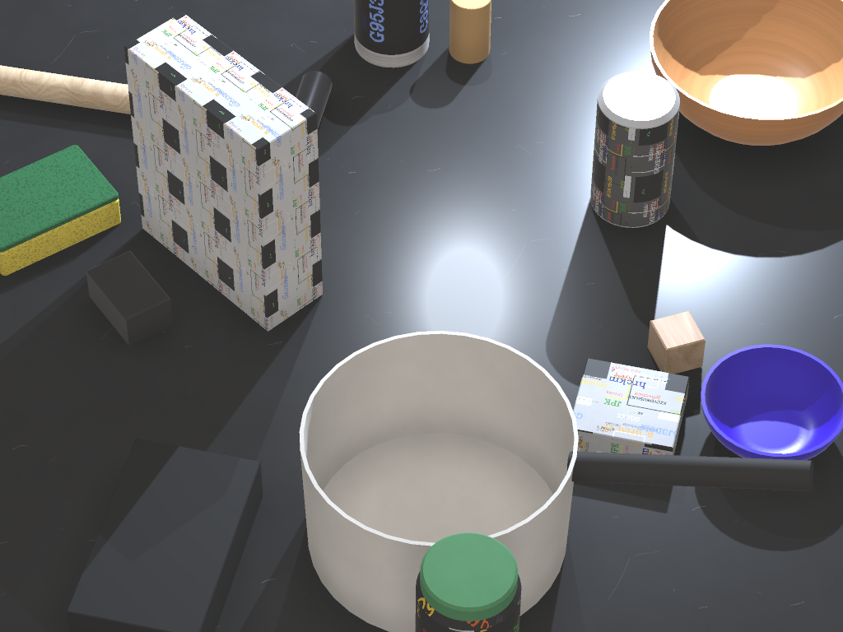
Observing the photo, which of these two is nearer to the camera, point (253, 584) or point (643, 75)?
point (253, 584)

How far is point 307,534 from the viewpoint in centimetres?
200.8

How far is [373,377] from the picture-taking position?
202.5cm

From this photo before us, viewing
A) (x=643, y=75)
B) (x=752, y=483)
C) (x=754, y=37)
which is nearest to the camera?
(x=752, y=483)

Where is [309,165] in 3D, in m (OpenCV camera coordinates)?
(-0.086, -0.115, 2.073)

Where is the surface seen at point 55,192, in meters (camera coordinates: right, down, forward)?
(-0.299, -0.101, 2.220)

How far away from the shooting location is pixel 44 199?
87.16 inches

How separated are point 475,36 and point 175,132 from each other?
36.0 cm

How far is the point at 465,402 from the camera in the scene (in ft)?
6.764

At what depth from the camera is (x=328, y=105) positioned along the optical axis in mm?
2340

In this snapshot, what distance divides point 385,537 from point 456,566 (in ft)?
0.234

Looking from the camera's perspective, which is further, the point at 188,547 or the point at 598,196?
the point at 598,196

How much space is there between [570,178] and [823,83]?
0.244 metres

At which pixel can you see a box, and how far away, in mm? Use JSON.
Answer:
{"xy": [226, 169], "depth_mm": 2069}

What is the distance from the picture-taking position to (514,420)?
2.050 meters

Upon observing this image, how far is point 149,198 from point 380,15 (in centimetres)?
27.9

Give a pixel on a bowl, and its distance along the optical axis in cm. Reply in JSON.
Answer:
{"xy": [773, 402], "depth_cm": 211.2}

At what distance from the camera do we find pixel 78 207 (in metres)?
2.208

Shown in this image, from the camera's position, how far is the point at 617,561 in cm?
201.3
